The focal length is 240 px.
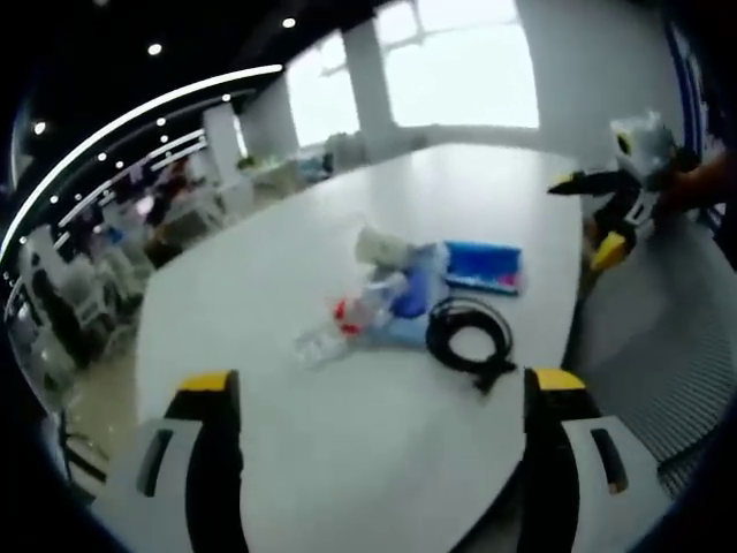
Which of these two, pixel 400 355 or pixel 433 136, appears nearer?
pixel 400 355

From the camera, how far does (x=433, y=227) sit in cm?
56.8

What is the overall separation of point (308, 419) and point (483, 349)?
0.224 metres

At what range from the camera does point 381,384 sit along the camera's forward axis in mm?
261

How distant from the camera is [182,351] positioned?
0.335 meters

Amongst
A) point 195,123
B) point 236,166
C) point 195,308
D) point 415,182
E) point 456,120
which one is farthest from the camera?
point 195,123

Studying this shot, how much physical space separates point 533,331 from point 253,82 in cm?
609.4

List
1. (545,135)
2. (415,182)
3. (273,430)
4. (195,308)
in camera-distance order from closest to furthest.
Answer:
(273,430), (195,308), (415,182), (545,135)

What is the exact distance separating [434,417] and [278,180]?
11.552 feet

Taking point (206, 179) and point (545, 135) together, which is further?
point (206, 179)

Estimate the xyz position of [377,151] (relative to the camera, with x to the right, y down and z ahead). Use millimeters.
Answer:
(-13, -885, 1669)

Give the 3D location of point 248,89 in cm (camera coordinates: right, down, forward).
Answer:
(-290.7, -403.5, 373.3)

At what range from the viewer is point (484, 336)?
289mm

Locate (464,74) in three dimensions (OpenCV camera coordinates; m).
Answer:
(0.882, -2.020, 1.798)

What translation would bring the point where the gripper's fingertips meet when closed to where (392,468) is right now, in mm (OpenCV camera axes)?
(15, 136, 51)

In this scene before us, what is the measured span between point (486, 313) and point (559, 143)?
2347mm

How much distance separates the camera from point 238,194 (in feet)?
8.683

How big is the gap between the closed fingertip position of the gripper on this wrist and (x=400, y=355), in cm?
17.9

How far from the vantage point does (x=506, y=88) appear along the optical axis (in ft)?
5.320

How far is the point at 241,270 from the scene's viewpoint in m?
0.560

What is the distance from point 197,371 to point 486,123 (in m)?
2.758

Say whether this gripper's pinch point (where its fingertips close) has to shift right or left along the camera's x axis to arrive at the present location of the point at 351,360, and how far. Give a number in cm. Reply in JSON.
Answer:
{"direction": "left", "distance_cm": 3.2}

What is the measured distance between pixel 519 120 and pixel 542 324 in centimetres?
239.2

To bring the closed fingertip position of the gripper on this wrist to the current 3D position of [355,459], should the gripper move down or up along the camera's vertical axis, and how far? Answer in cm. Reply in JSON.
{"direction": "down", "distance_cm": 13.4}

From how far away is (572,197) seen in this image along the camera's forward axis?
0.623 meters

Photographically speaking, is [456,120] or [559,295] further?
[456,120]

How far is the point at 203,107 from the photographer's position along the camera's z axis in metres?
3.321
